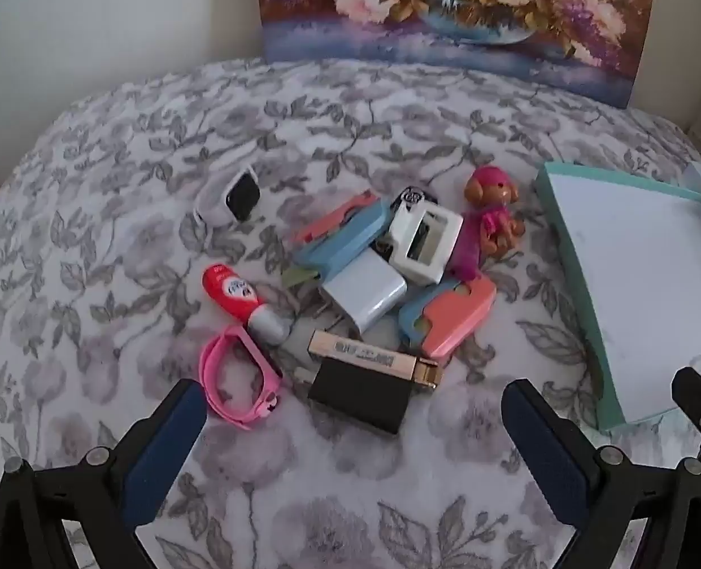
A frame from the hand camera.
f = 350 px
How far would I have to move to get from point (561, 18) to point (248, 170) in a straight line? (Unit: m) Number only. 0.477
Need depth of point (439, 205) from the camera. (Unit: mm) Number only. 282
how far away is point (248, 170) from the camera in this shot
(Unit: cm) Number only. 27.7
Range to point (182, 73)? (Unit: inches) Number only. 18.3
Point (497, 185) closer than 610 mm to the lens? yep
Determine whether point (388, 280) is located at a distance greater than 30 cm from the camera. nope
